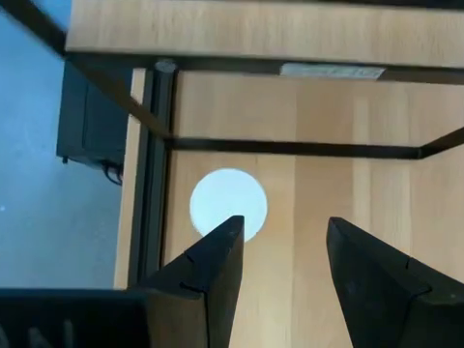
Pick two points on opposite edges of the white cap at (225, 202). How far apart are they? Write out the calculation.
Real span: about 4.5 cm
Endpoints: (191, 198), (267, 208)
Apparent span = sqrt((267 - 191)^2 + (208 - 198)^2) = 77 px
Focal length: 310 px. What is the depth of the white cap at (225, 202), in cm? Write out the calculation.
Depth = focal length * real span / apparent span = 310 * 4.5 / 77 = 18.1 cm
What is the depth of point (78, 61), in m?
0.115
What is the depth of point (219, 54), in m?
0.111
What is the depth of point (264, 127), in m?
0.257
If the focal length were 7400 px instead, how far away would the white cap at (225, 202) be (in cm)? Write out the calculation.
Depth = focal length * real span / apparent span = 7400 * 4.5 / 77 = 432.5 cm
